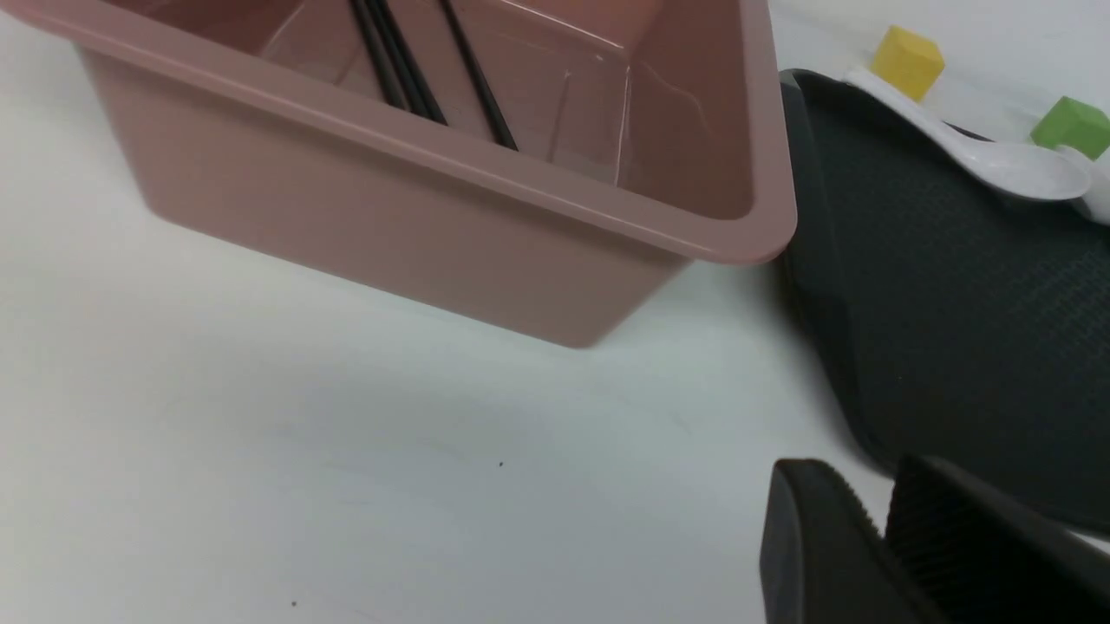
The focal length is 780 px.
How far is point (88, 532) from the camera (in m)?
0.20
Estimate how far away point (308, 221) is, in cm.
24.4
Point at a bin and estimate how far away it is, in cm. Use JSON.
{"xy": [486, 251], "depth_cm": 23.9}
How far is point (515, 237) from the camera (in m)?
0.23
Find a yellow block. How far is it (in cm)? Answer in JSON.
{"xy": [906, 60], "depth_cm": 51.6}
